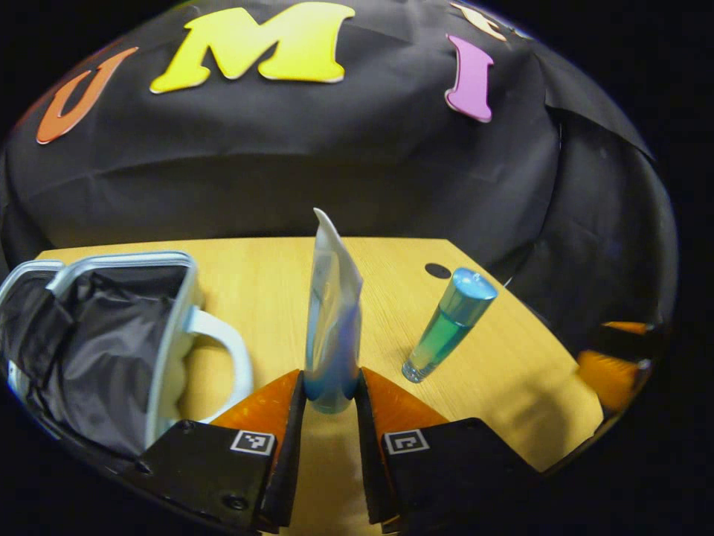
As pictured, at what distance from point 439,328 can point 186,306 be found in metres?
0.226

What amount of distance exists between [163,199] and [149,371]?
1.135 feet

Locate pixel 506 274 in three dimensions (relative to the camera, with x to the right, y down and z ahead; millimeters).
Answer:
(547, 23, 748)

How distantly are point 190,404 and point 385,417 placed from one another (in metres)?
0.187

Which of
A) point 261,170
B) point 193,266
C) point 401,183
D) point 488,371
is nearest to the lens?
point 193,266

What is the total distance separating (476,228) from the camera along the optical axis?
0.592 metres

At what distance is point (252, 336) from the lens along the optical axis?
9.35 inches

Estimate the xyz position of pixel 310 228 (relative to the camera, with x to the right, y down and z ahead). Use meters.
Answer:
(-0.091, -0.088, 0.459)

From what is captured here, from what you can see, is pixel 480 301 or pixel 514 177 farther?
pixel 514 177

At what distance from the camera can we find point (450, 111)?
375 mm

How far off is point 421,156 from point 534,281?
20.94 inches

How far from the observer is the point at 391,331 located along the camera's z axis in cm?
28.5

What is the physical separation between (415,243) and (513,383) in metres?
0.395

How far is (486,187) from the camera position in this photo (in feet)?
1.704

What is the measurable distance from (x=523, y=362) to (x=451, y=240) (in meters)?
0.403

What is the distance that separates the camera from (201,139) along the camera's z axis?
0.276 m

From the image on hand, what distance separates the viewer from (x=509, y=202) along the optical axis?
1.890 feet

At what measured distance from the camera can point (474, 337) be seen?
0.307 meters

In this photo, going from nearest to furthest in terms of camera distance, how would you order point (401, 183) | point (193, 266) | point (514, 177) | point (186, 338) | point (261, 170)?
1. point (186, 338)
2. point (193, 266)
3. point (261, 170)
4. point (401, 183)
5. point (514, 177)

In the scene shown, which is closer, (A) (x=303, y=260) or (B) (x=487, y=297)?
(B) (x=487, y=297)

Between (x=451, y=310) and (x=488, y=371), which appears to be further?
(x=488, y=371)

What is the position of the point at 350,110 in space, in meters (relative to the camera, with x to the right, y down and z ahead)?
(-0.003, -0.312, 0.330)

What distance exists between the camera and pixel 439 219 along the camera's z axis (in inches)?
21.12
